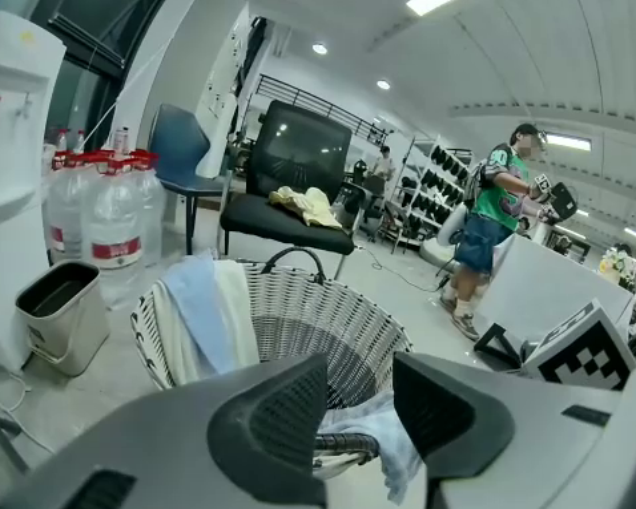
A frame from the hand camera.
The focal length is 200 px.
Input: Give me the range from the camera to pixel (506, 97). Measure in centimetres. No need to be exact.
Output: 165 centimetres
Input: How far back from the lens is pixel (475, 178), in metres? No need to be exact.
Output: 1.16 metres
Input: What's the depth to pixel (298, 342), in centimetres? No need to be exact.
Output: 51 centimetres
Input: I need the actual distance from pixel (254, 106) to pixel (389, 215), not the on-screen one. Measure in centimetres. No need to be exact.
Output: 658 centimetres
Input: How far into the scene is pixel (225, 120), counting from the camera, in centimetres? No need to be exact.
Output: 207 centimetres
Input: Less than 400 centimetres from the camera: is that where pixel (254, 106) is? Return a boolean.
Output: false
